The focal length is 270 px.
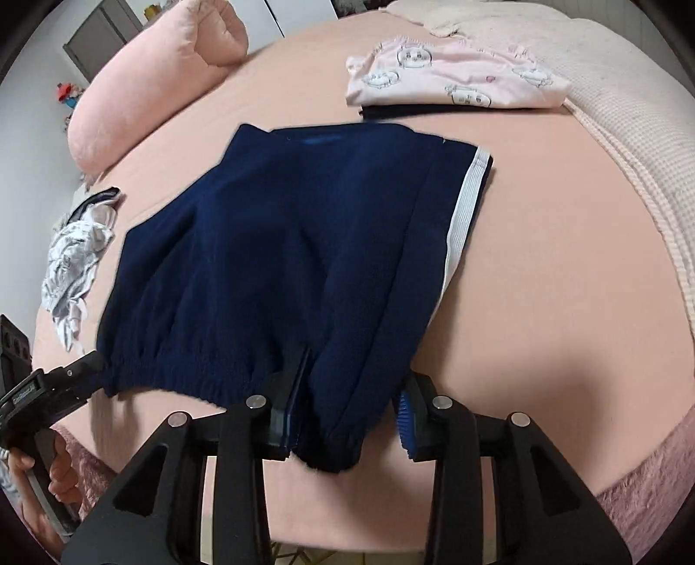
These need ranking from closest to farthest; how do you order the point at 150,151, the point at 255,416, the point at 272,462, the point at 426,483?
the point at 255,416
the point at 426,483
the point at 272,462
the point at 150,151

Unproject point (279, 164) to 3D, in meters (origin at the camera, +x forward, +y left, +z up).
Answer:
(0.186, 0.050, 0.093)

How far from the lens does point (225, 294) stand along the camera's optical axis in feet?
0.495

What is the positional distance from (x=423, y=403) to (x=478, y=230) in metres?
0.110

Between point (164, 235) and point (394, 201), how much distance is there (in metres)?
0.204

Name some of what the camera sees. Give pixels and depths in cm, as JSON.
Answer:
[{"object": "pink bed", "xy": [543, 304], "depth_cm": 11.2}]

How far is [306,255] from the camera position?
0.150 m

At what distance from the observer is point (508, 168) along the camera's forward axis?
15.4 cm

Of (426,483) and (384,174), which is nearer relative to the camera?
(426,483)

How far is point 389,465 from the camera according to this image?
0.105 meters

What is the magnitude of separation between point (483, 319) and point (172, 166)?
0.502 meters

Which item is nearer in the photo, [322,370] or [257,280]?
[322,370]

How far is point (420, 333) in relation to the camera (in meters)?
0.108

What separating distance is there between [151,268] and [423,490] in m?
0.262

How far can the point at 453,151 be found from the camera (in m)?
0.151

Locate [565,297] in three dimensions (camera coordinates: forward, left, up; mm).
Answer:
(108, -120, -6)

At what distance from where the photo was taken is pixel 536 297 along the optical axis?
11.5cm

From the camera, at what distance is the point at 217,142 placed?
0.329 metres
